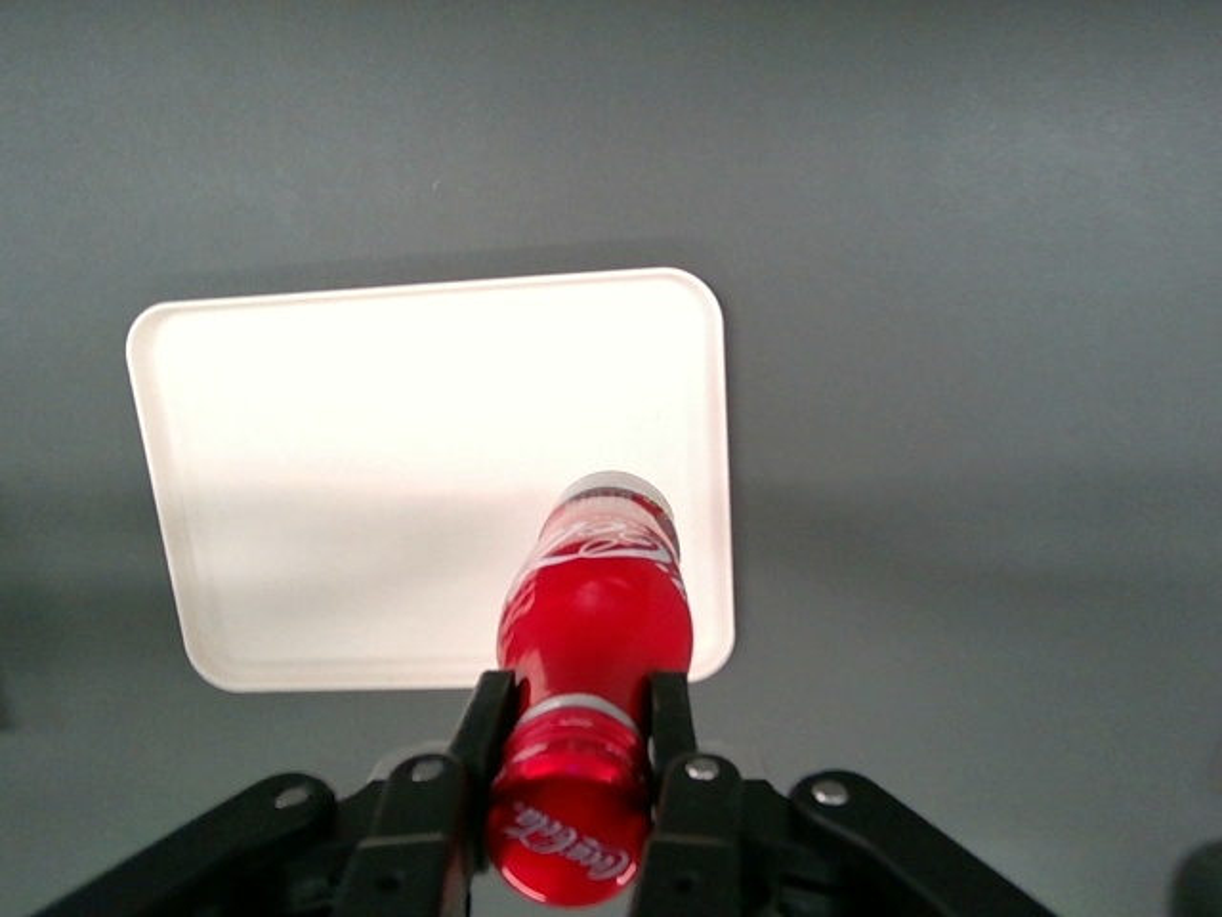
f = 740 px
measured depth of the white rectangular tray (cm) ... 47.7
